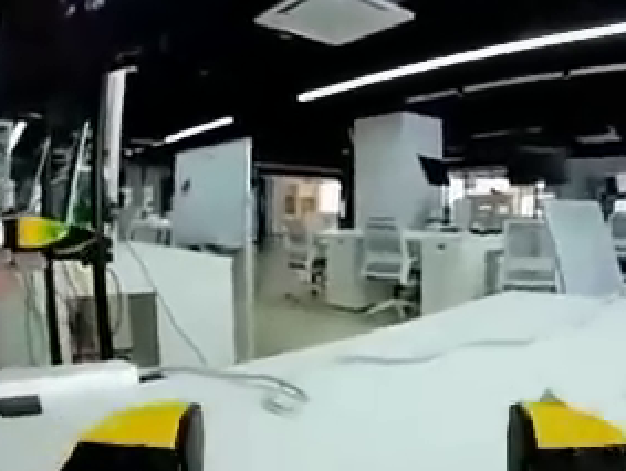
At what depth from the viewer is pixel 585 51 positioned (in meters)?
3.864

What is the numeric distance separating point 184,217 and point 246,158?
30.99 inches

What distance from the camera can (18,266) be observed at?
1.334ft

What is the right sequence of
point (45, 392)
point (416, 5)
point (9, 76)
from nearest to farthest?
point (45, 392)
point (9, 76)
point (416, 5)

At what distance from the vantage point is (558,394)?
454mm

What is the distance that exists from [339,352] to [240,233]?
5.990 feet

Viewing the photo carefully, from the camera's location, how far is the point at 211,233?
8.822 feet

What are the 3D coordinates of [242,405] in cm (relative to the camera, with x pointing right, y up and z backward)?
(-7.8, -18.5, -47.9)

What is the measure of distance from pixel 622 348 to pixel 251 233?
2018 mm

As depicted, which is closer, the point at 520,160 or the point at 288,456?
the point at 288,456

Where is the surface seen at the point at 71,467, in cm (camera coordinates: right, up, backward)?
(-4.9, -4.7, -7.7)

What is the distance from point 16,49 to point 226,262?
1350 mm

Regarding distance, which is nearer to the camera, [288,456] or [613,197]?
[288,456]

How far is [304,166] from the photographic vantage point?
5.142 meters

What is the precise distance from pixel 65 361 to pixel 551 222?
5.954 ft

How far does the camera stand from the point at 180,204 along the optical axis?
3.030 metres

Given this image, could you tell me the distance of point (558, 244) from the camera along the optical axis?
124.6 cm

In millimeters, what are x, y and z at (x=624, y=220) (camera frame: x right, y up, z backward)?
(3374, 109, -4263)

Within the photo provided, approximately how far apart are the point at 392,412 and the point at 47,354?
1.640m

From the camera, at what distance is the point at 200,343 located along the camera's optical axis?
2.052 m

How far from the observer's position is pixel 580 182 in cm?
452.4

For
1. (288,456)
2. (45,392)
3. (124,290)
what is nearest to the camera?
(288,456)

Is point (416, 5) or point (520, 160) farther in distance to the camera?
point (520, 160)
